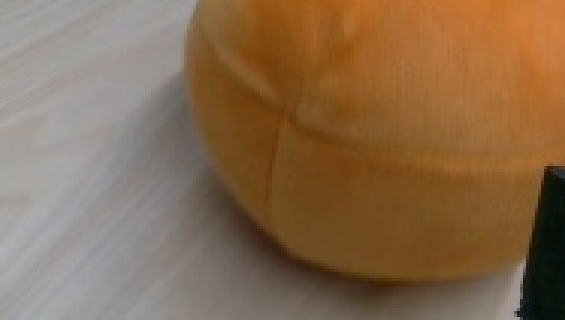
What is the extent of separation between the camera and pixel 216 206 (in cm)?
20.6

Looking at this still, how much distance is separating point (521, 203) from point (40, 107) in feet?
0.50

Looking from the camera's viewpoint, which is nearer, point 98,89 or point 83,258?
point 83,258

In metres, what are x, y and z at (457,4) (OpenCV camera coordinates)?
(0.038, -0.035, 0.152)

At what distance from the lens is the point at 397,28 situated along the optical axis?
0.486 feet

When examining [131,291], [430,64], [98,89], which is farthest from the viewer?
[98,89]

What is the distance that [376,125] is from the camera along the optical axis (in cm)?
14.9

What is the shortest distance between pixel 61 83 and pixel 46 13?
0.05 m

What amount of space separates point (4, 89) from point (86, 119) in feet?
0.11

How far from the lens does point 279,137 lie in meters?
0.16

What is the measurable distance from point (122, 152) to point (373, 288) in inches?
3.53

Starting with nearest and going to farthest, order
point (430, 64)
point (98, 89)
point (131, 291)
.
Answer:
point (430, 64), point (131, 291), point (98, 89)

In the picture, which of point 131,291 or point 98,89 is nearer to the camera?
point 131,291

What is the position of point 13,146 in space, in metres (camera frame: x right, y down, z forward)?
(-0.087, -0.004, 0.203)

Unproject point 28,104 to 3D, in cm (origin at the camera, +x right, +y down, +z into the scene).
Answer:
(-8.9, -2.0, 21.9)

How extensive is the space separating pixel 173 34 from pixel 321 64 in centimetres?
13.7

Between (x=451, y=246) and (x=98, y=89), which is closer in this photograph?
(x=451, y=246)

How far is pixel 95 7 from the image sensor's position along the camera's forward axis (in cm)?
27.2

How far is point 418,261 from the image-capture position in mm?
170

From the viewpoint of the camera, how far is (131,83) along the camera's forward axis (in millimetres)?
240

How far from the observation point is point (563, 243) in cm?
9.6

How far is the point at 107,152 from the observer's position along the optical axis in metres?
0.21
